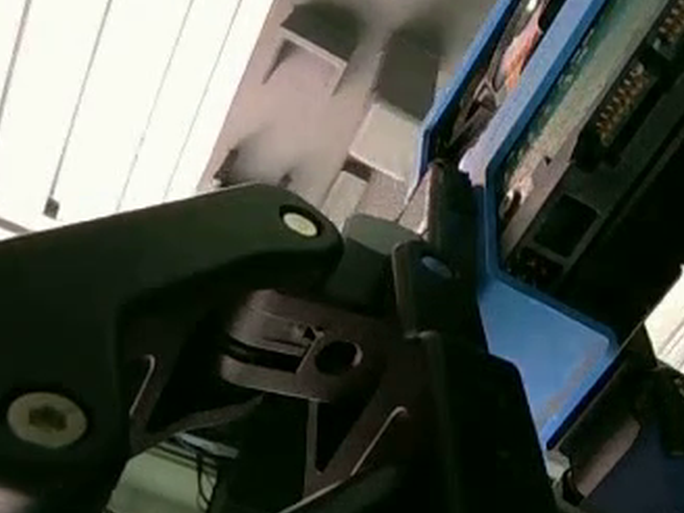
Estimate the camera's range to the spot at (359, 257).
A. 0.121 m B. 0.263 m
A.
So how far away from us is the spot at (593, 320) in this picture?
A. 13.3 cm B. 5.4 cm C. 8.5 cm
A.
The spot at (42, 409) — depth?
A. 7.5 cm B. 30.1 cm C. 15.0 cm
A.
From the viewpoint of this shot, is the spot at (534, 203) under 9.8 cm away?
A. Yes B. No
B.
